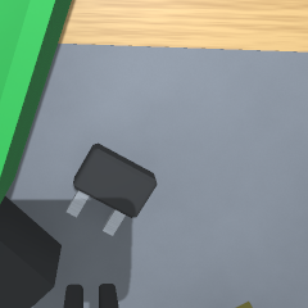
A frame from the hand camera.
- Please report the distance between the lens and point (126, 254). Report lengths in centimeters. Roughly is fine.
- The estimated depth of point (126, 254) from the camera is 25 cm.
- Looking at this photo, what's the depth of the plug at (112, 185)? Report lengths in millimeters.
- Relative to the camera, the plug at (112, 185) sits at a depth of 219 mm.
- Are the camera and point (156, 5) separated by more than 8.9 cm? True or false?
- True.
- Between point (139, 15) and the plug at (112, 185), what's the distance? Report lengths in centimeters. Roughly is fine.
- The distance separating point (139, 15) and the plug at (112, 185) is roughly 8 cm.
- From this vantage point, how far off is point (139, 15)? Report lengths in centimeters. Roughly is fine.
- From where the picture was taken, point (139, 15) is about 21 cm away.
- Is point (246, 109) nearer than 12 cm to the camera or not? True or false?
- False.
